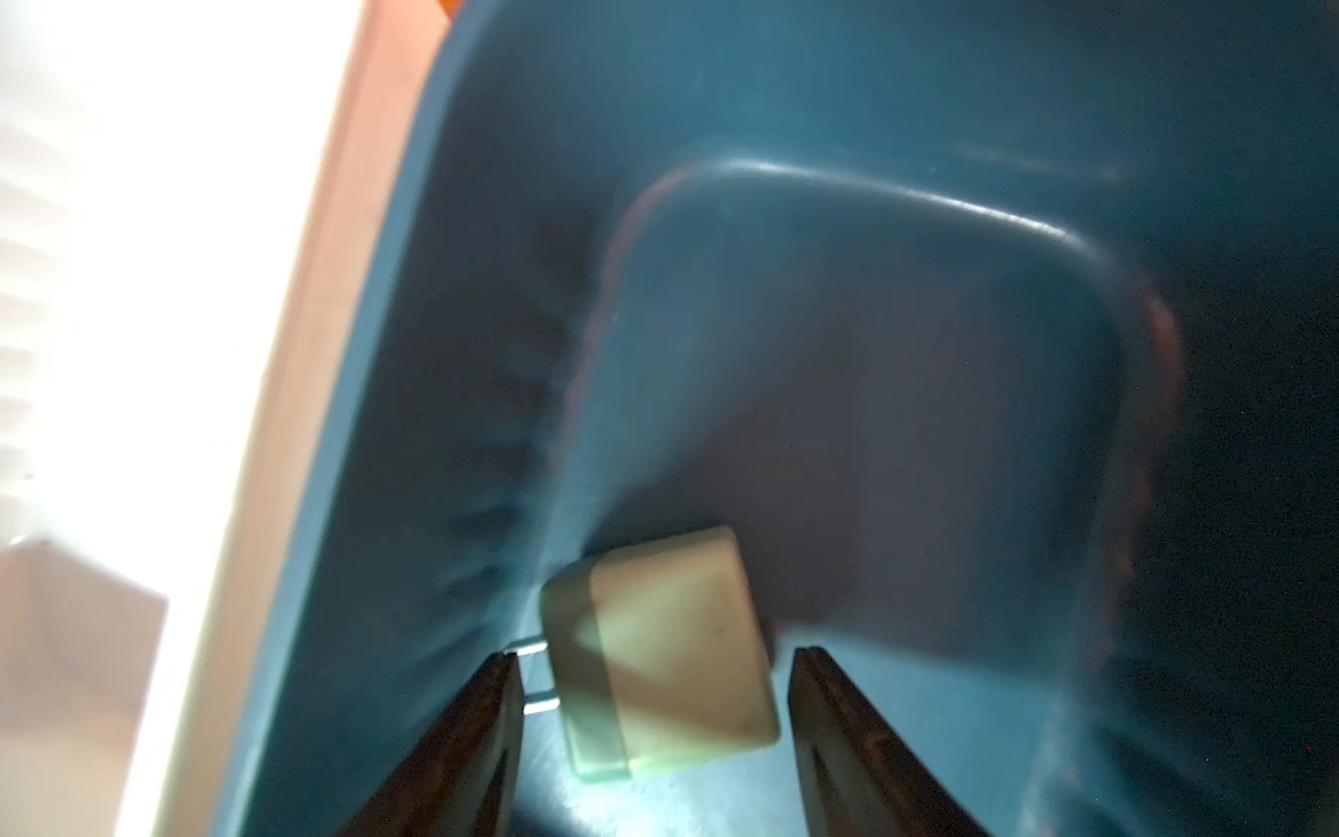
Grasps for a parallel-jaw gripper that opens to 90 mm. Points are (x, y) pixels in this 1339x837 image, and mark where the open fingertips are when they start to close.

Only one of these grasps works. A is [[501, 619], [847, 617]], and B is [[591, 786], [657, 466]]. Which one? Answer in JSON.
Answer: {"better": "B", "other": "blocked"}

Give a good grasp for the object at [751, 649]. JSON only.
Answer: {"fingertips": [[538, 652], [804, 600]]}

